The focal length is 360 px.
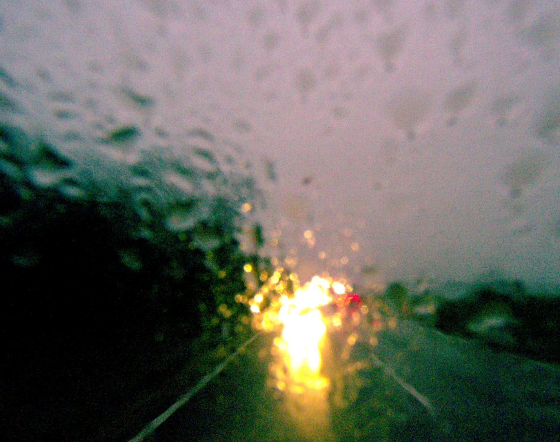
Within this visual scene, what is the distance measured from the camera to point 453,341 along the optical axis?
36.5ft

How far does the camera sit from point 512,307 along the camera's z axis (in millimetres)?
16497

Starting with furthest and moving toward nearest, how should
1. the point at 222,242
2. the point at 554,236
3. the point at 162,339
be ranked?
1. the point at 222,242
2. the point at 162,339
3. the point at 554,236

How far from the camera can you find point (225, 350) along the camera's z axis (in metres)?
10.8

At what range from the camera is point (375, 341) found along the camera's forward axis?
10.9 metres

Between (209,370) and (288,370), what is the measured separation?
1953 mm

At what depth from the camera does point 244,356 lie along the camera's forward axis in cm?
914

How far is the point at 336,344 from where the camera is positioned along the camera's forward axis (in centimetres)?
1032

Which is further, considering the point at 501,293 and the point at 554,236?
the point at 501,293

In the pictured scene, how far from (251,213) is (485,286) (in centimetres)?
1648

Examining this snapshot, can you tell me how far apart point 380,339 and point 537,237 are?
33.0ft

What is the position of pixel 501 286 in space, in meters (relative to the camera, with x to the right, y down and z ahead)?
(11.19, 3.21, 17.09)

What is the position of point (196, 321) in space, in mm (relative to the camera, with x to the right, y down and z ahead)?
(-5188, 6185, 21595)

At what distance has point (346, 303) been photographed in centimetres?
3166

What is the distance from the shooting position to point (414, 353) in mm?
8778

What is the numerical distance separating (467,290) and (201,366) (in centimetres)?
1545

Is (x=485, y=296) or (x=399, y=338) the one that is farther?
(x=485, y=296)

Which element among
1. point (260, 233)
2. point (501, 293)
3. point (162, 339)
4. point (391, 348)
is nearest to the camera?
point (391, 348)

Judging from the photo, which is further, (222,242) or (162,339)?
(222,242)

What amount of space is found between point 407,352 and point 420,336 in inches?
159

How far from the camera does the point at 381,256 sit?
8.26 ft

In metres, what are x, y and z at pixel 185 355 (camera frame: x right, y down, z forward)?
(-2.85, 4.01, 10.32)

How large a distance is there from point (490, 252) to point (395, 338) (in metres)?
10.6
